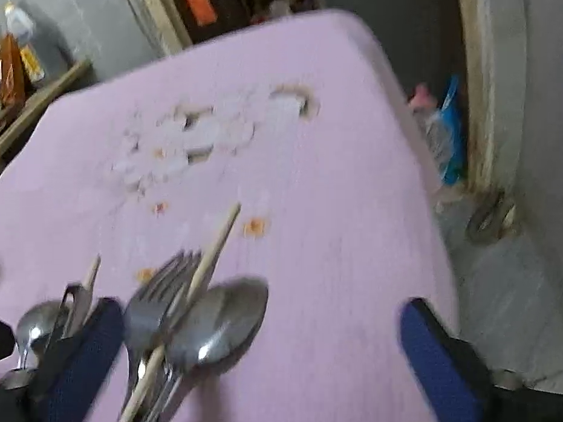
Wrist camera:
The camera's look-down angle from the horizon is 42°.
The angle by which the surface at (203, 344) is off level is 7°.
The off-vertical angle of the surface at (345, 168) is 90°.
